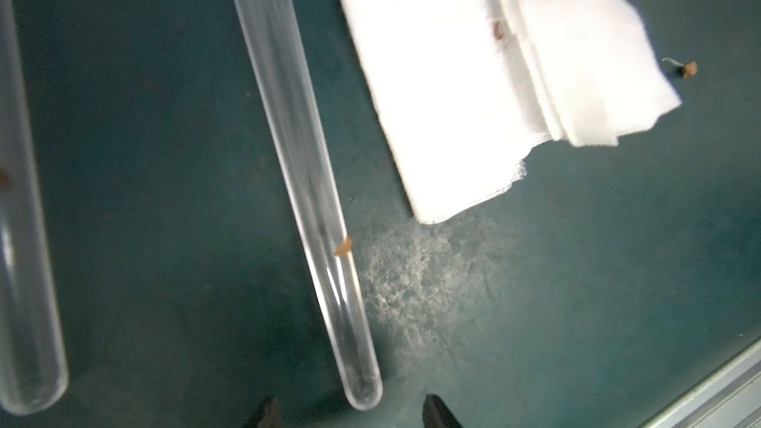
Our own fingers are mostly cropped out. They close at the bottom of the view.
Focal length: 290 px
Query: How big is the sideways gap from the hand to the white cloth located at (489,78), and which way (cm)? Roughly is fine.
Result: Right: 5 cm
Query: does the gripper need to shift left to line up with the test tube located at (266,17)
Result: Yes
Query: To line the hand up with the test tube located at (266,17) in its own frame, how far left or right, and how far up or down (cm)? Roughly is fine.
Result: Left: 2 cm, up: 11 cm
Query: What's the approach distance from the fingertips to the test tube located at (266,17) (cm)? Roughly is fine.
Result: 4 cm
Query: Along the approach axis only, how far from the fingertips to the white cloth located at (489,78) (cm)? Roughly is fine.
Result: 6 cm
